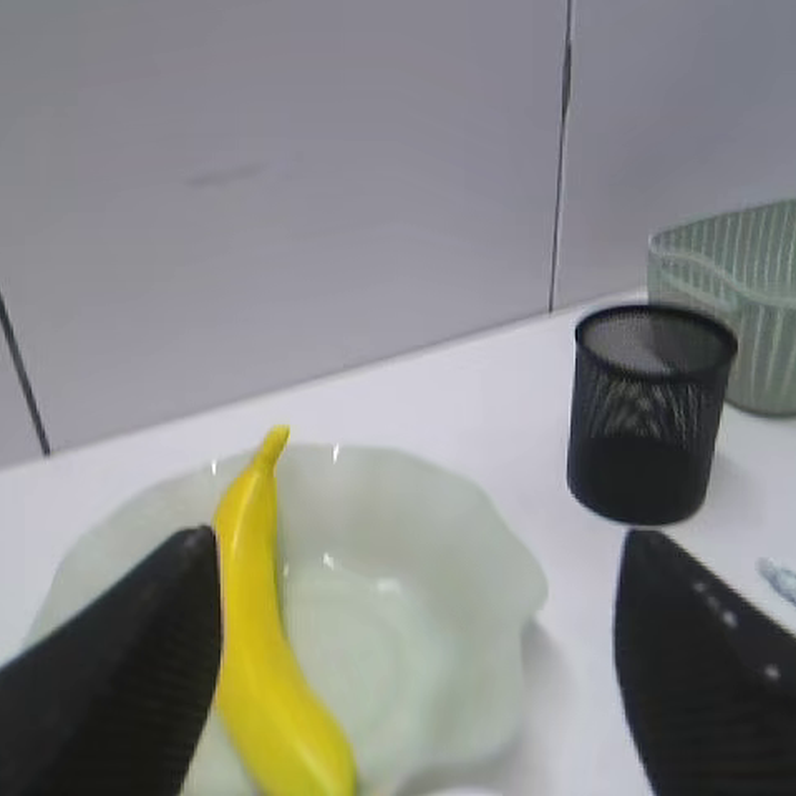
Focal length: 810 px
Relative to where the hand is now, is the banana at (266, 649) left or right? Left.
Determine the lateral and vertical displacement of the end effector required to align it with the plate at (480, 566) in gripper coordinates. Right 3.4 centimetres; down 14.2 centimetres.
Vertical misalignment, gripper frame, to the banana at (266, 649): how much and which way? Down 15.3 centimetres.
